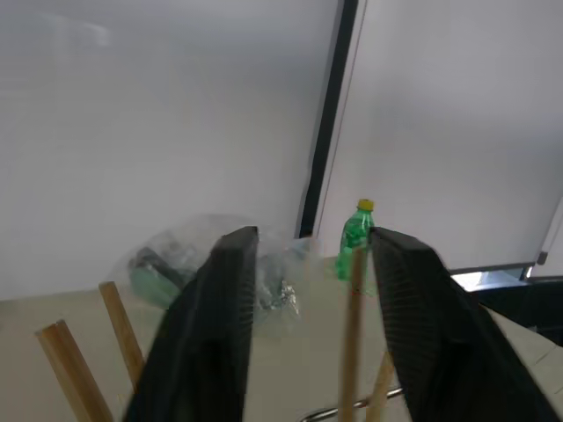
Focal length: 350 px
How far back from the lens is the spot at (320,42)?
821 mm or so.
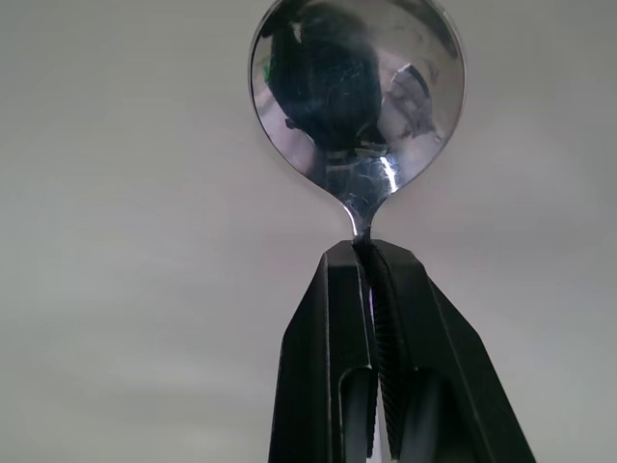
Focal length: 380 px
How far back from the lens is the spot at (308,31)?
88 mm or so.
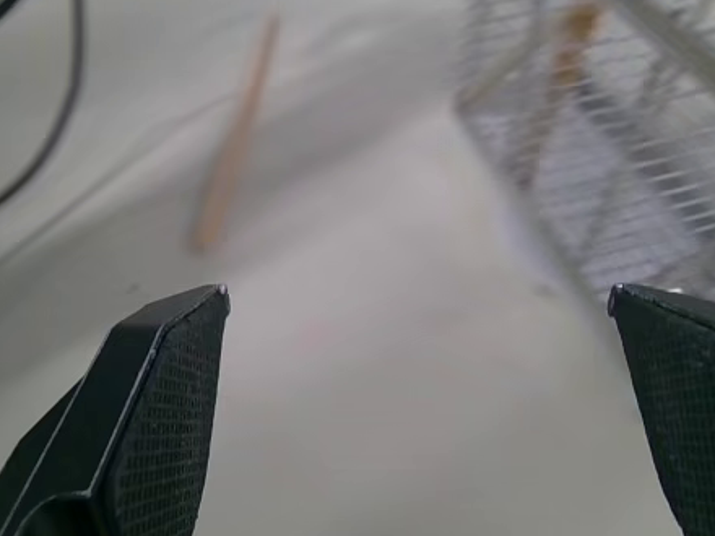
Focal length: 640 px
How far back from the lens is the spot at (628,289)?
101 mm or so.
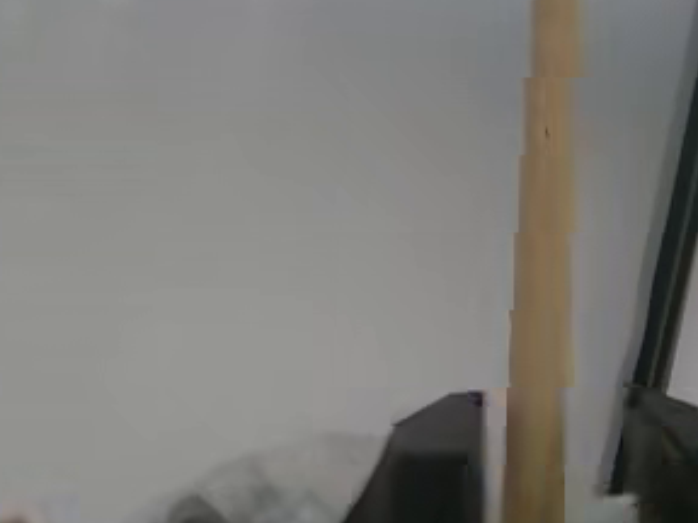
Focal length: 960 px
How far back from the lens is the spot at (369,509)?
73 mm or so.
